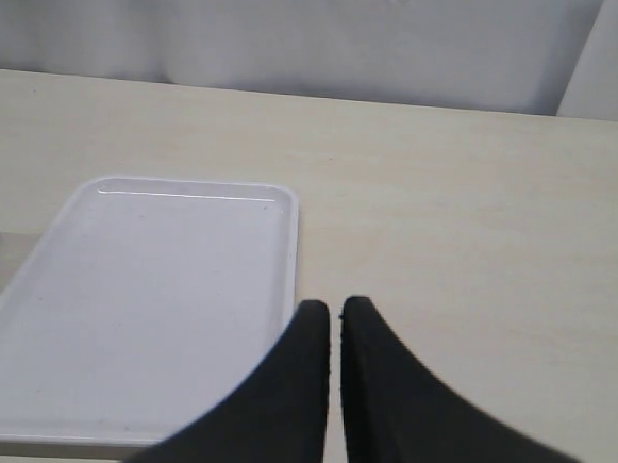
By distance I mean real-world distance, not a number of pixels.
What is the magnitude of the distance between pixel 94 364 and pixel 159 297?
0.221 ft

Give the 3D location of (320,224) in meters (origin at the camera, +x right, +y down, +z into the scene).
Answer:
(0.011, -0.007, 0.481)

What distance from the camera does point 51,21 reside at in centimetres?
68.9

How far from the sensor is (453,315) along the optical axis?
0.398 m

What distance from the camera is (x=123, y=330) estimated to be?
36.8 centimetres

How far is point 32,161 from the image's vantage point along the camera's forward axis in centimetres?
53.8

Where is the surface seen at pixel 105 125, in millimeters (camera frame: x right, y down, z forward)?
(-236, -124, 613)

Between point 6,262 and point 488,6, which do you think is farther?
point 488,6

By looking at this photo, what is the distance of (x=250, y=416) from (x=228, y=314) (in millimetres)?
321

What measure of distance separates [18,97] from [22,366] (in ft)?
1.456

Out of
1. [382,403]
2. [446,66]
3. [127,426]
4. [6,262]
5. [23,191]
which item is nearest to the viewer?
[382,403]

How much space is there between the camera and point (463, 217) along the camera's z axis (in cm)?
50.5

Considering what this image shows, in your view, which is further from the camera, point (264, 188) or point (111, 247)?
point (264, 188)

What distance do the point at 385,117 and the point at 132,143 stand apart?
0.316 metres

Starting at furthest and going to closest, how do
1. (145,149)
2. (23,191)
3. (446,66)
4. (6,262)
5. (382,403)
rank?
(446,66)
(145,149)
(23,191)
(6,262)
(382,403)

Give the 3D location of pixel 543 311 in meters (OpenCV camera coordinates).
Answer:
(0.180, 0.061, 0.407)

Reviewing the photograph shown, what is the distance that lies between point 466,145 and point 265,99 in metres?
0.270

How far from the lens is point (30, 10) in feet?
2.237

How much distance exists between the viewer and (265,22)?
679 mm

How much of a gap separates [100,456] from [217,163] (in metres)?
0.323

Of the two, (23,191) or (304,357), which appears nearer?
(304,357)

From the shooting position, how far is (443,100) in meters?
0.726

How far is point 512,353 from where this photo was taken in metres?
0.371
